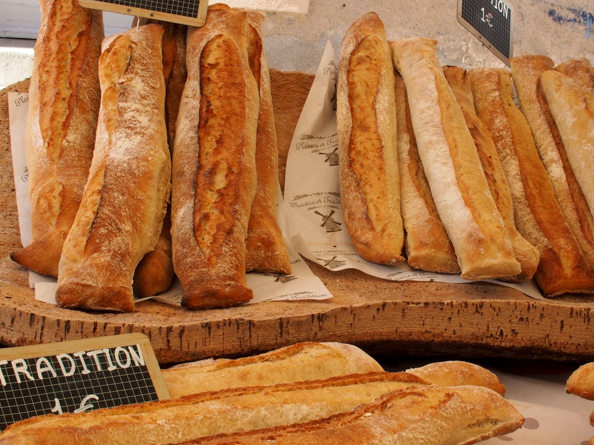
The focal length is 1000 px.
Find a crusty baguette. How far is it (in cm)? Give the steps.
Pixel: (121, 177)
Endpoints: (97, 309), (150, 24)
Apparent size = √((150 − 97)² + (309 − 24)²) = 290 px
Actual size ≈ 41.5 cm
Depth = focal length × actual size / apparent size = 1000 × 41.5 / 290 = 143.1 cm
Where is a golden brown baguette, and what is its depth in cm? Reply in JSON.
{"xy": [307, 444], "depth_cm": 93.4}
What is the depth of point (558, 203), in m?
1.668
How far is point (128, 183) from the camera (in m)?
1.423
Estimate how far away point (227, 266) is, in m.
1.387
